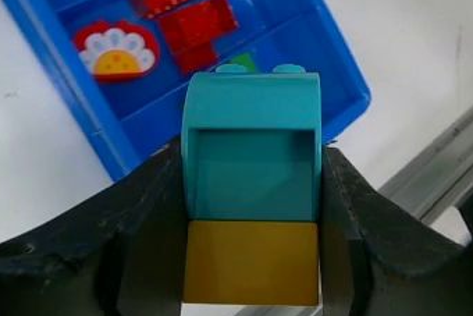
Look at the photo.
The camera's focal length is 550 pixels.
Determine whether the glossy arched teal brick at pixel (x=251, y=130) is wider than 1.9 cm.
yes
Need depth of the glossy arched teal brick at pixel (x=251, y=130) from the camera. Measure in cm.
12.8
